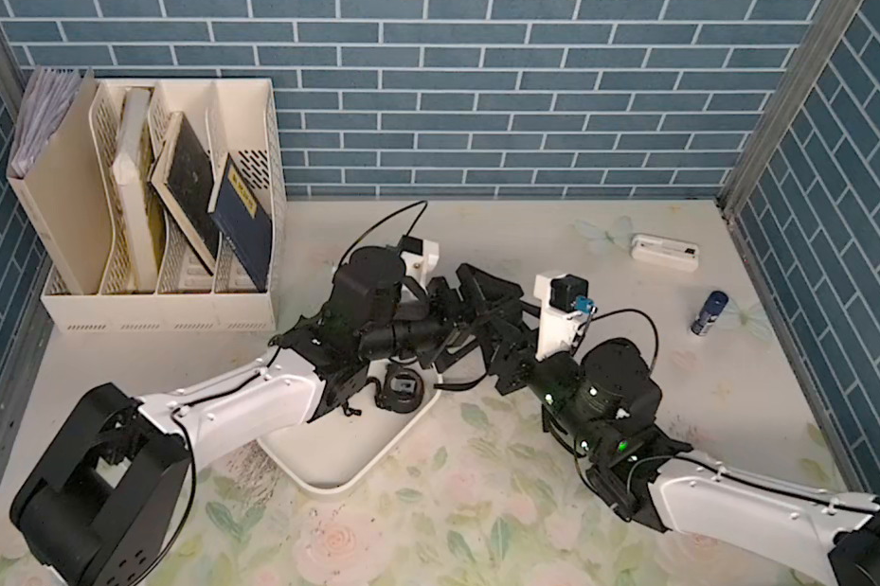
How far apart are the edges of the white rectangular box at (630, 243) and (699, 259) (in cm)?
11.5
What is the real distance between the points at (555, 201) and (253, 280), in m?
0.570
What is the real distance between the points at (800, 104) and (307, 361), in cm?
90.9
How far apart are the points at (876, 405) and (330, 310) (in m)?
0.764
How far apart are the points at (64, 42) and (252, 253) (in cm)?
41.4
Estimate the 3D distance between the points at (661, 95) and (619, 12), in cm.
17.8
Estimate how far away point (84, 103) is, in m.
0.949
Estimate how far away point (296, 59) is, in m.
1.055
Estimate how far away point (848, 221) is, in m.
0.980
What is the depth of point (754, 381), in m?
1.018
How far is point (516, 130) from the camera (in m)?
1.159
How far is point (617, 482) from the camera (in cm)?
65.9
